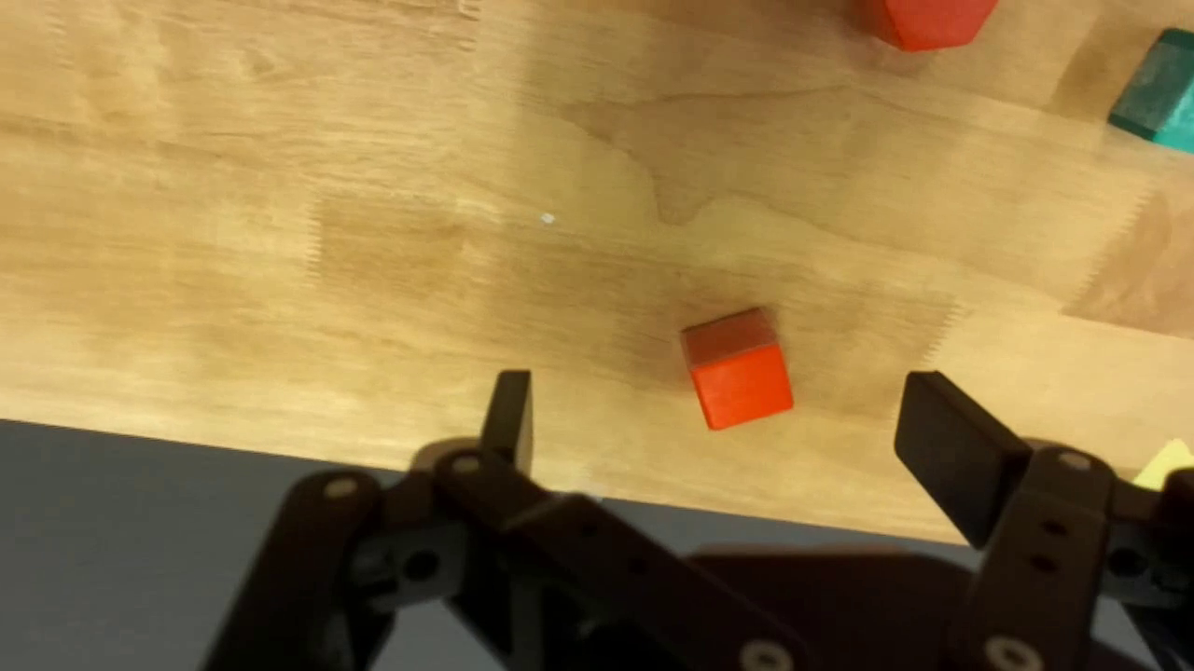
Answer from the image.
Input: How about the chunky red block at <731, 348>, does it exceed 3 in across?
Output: No.
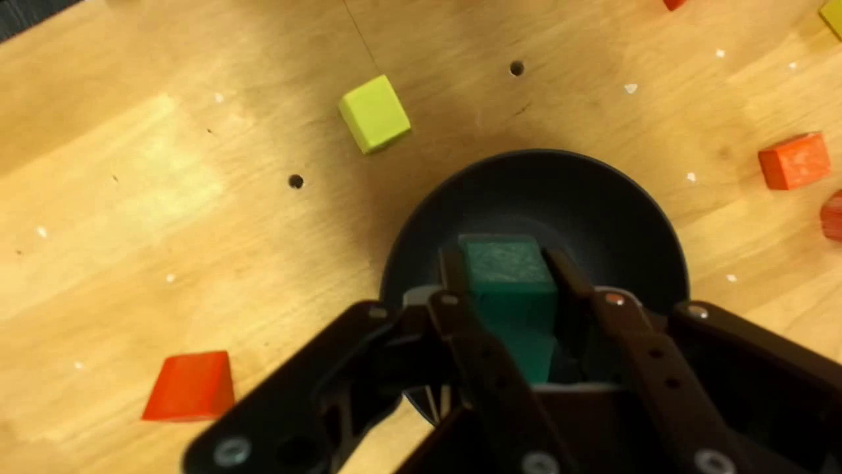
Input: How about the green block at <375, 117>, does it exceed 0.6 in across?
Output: Yes.
